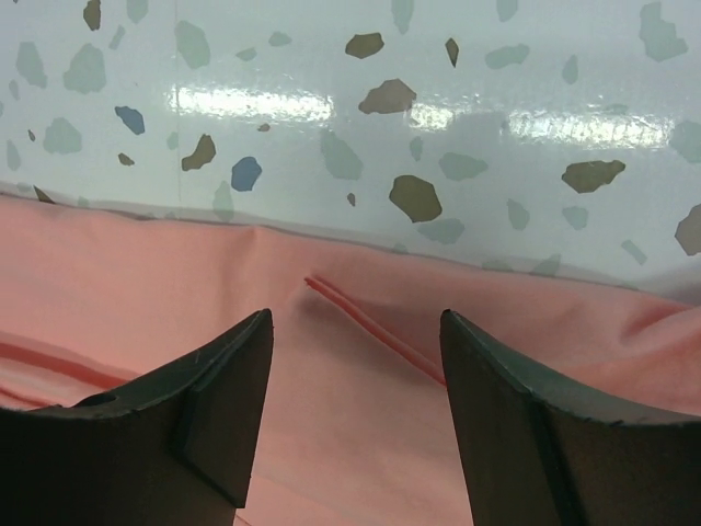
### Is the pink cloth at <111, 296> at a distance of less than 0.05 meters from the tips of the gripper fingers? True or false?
false

